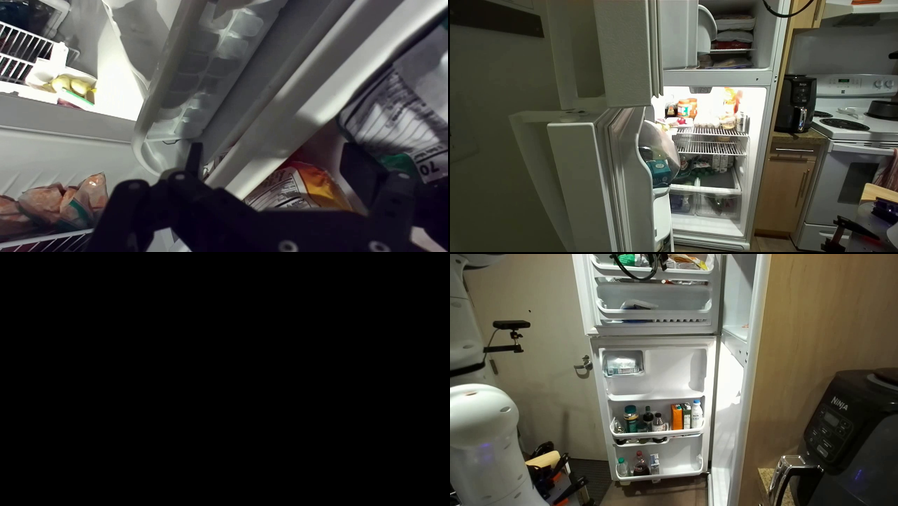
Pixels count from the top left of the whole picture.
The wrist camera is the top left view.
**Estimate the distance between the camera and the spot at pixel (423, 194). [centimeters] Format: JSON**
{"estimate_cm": 11.2}

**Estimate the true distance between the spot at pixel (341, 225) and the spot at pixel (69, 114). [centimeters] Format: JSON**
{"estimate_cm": 52.0}

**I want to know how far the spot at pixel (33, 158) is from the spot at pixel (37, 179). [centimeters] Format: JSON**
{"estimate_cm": 7.4}

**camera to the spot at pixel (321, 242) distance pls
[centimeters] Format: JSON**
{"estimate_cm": 8.1}

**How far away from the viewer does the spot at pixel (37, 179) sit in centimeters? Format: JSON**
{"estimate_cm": 49.2}

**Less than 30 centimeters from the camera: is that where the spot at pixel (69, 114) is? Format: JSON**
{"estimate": false}

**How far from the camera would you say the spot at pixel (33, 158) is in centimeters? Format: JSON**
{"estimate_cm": 44.3}

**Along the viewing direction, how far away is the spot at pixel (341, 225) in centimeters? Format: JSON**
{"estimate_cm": 8.9}

